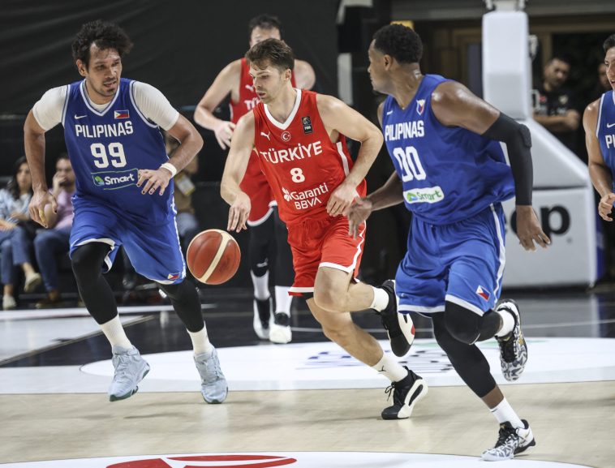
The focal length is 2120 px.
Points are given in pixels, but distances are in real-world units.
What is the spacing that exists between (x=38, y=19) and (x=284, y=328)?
27.8 feet

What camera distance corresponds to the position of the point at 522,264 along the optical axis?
65.6ft

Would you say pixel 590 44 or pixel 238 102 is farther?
pixel 590 44

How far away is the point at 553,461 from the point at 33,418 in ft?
10.8

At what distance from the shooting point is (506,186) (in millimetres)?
8242

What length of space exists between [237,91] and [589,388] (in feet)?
17.3

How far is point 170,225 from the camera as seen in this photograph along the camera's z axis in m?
10.6

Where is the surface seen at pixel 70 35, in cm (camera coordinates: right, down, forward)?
(-243, -204, 2173)

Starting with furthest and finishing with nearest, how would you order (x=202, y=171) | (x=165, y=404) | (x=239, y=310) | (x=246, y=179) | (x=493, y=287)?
(x=202, y=171) > (x=239, y=310) > (x=246, y=179) > (x=165, y=404) > (x=493, y=287)

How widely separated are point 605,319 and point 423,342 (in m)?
2.21

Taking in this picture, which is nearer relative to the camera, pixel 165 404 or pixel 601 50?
pixel 165 404

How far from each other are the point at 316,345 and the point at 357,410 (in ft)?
14.7

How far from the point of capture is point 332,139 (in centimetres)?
1017

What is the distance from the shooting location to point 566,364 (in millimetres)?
11477

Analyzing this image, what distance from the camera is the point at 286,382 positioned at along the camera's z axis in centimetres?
1120

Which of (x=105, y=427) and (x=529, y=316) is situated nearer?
(x=105, y=427)

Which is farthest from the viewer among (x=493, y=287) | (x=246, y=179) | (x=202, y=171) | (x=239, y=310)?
(x=202, y=171)

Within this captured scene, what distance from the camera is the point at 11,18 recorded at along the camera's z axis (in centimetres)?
2211

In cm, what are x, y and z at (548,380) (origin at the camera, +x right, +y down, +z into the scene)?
(120, 73, 1055)

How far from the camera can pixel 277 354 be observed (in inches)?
523

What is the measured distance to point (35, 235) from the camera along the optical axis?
2152 cm

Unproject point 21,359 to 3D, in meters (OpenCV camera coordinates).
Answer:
(-1.86, 0.82, 13.78)

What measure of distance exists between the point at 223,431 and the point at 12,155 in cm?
1466
